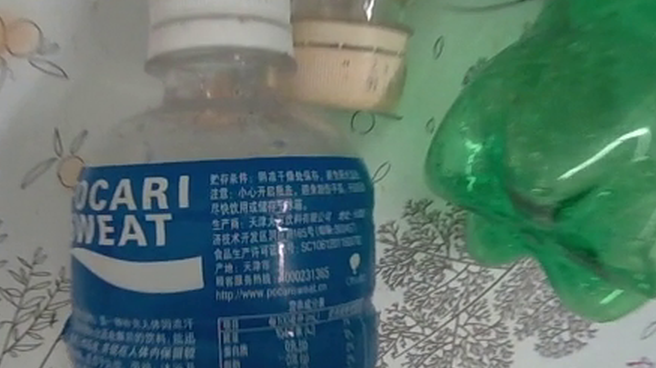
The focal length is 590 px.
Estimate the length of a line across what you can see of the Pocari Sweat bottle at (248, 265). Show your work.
True size ~ 5.8 cm
Opposite edges: (72, 265), (373, 265)
Apparent size = 373 - 72 = 301 px
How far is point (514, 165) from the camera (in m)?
0.113
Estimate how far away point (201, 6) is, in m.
0.113
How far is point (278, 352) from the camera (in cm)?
10.3
